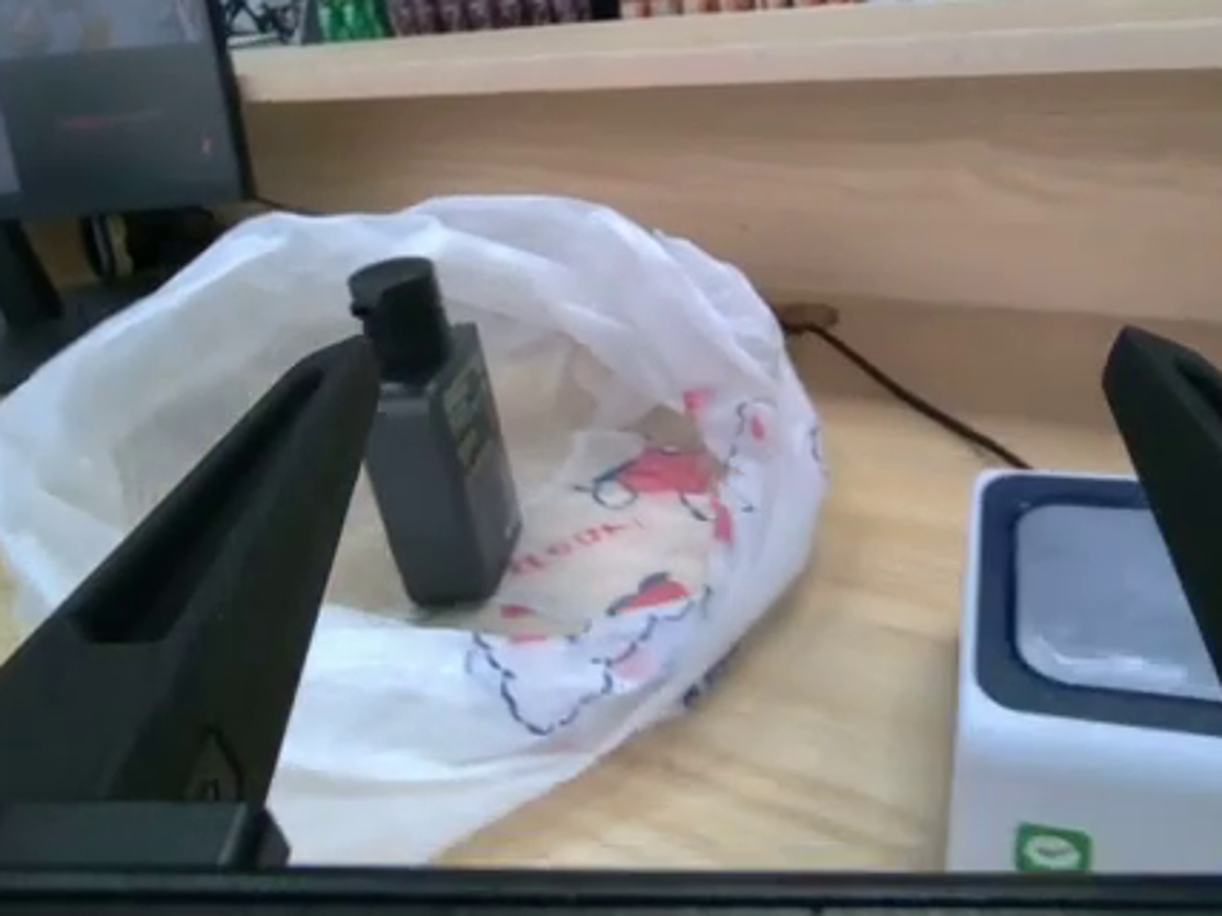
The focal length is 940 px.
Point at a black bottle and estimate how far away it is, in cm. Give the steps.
Position in the image: (439, 470)
Edge pixels: (390, 263), (469, 603)
Apparent size = √((469 - 390)² + (603 - 263)²) = 349 px
Actual size ≈ 14.1 cm
Depth = focal length · actual size / apparent size = 940 · 14.1 / 349 = 38.0 cm
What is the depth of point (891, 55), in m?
0.43
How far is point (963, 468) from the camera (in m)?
0.43
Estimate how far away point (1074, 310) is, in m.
0.56
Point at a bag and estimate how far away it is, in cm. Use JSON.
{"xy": [465, 705], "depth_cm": 30.5}
